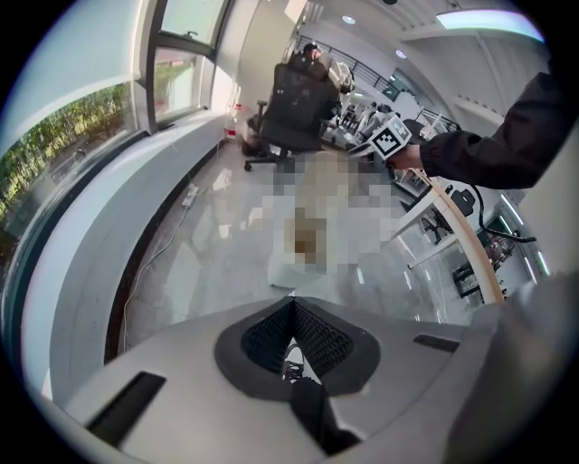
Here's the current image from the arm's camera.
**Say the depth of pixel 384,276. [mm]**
1003 mm

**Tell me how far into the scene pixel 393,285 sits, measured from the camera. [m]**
0.976 m

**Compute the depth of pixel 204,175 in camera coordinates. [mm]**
1010 mm

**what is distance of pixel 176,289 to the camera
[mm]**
524 mm

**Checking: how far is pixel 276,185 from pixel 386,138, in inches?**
41.7 in

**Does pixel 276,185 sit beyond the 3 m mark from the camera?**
no

